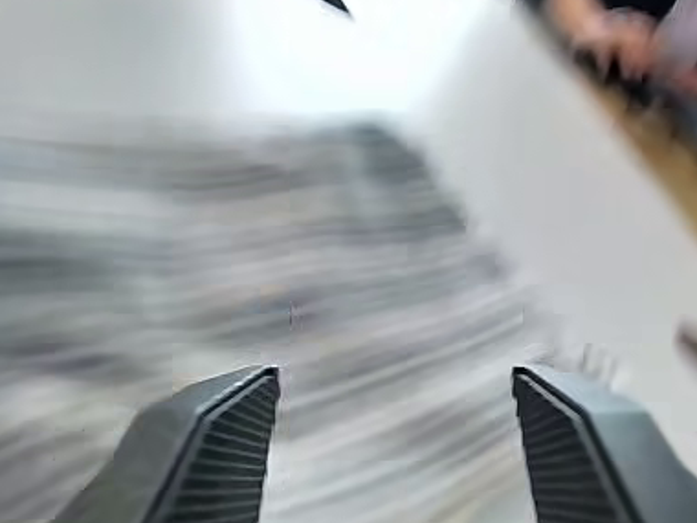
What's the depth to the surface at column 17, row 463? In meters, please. 0.149 m
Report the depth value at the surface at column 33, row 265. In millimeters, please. 194 mm
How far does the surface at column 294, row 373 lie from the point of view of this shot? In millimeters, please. 201 mm
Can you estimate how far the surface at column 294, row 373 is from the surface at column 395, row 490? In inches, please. 2.2 in
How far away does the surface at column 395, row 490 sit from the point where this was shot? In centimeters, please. 18.0 cm
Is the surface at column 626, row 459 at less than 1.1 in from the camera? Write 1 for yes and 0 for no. 0
